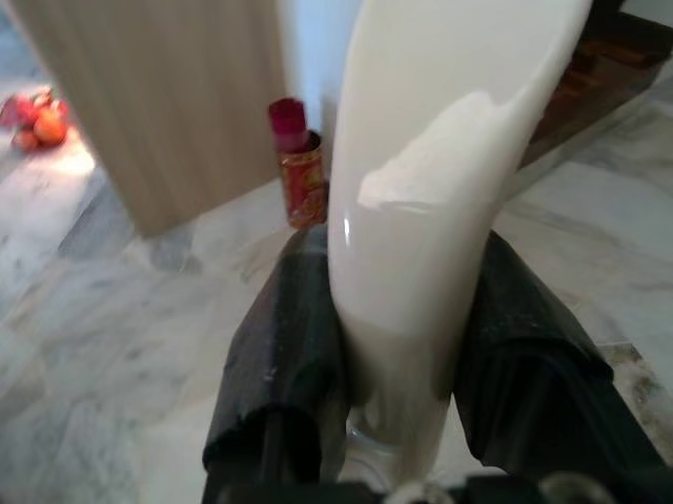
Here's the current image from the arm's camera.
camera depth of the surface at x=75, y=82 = 79 cm
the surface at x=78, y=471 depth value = 76 cm
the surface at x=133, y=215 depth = 98 cm
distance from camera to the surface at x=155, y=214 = 102 cm
